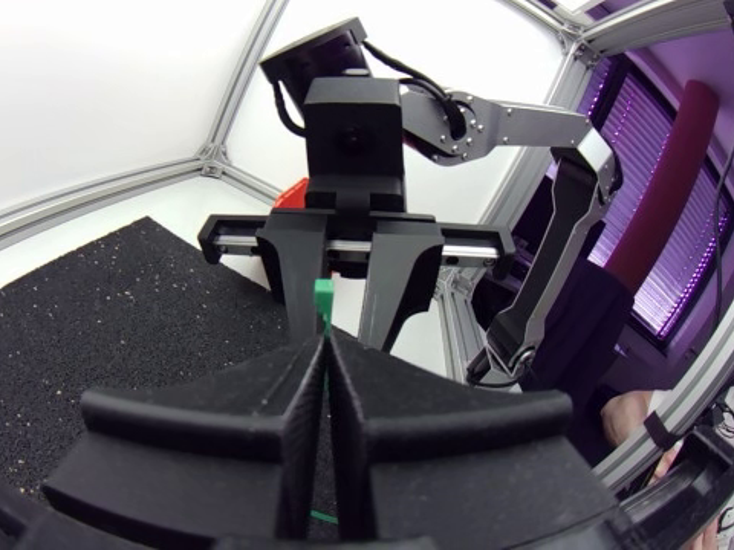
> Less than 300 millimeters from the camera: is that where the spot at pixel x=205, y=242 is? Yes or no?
yes
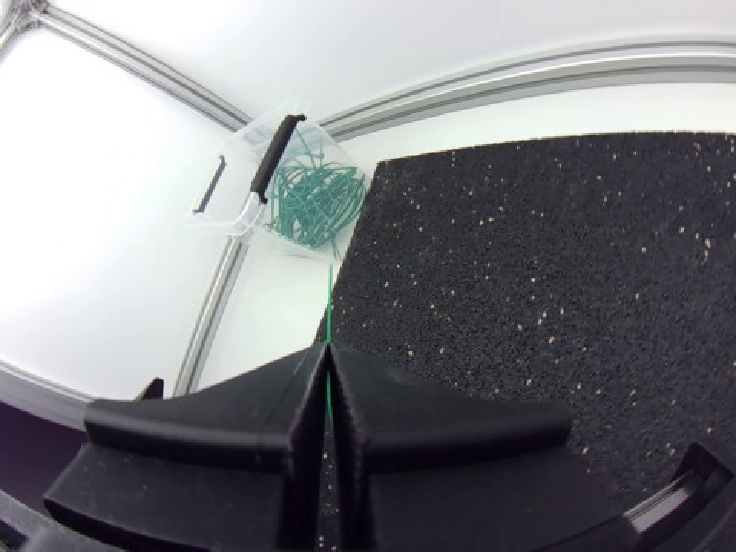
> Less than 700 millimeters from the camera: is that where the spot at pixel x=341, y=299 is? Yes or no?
yes
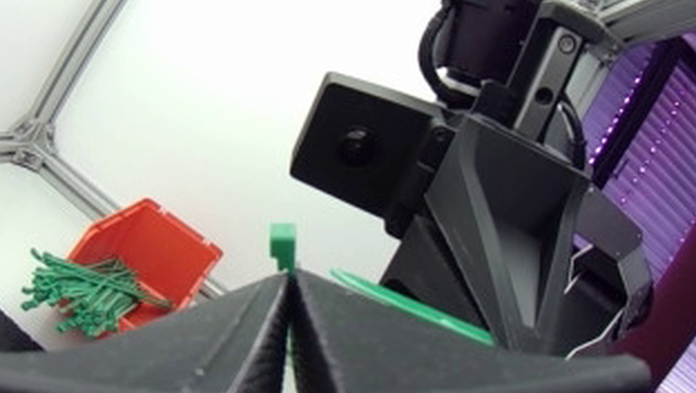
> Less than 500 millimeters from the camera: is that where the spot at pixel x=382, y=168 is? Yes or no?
yes
